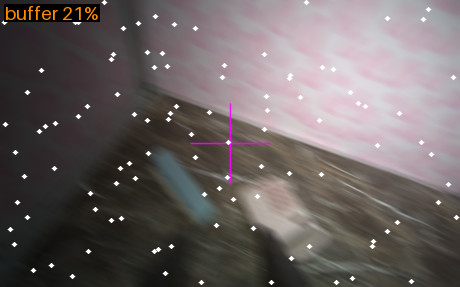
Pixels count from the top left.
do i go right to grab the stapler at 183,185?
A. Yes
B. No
B

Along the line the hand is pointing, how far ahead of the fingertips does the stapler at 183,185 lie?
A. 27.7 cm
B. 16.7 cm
B

